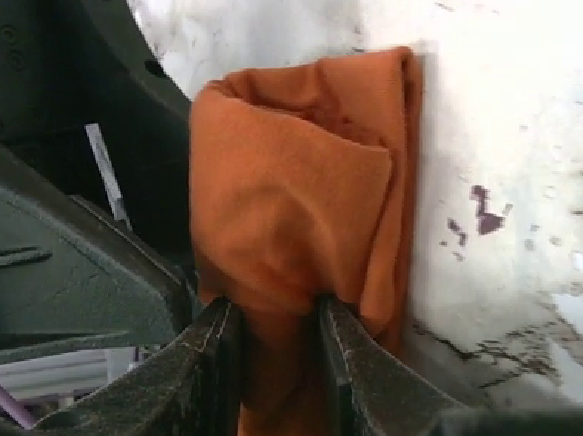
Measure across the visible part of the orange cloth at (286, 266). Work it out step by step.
True size: about 4.9 cm
Edges: (199, 266), (407, 266)
Size in pixels = 407 - 199 = 208 px
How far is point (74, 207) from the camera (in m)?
0.13
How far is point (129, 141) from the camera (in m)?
0.19
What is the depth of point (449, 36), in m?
0.12
